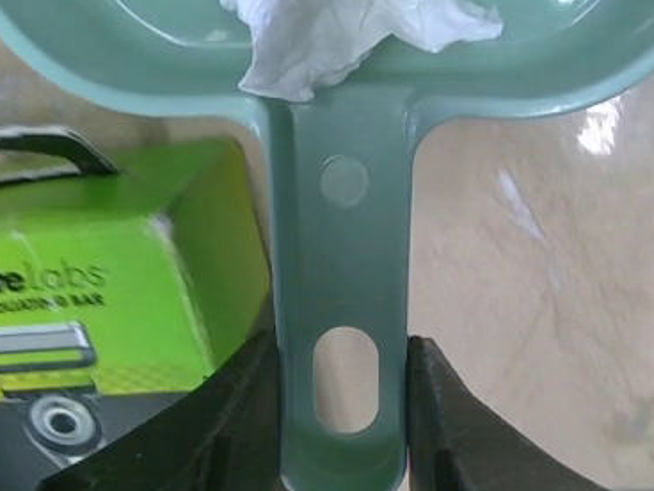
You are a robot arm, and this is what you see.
Taking depth into account, what's the distance between the surface at [198, 123] and the surface at [503, 347] in centimeters?
=> 11.7
What's the distance to the surface at [637, 225] from the camera position in centimeters?
=> 19.2
how about the surface at [198, 123], is it farther than 30 cm from the camera
=> No
How far is it from the surface at [434, 292] over to the surface at [637, 225] in centimeters?
=> 6.3
Estimate the distance between the camera and the surface at [57, 369]. Give it in centimeters.
=> 18.3
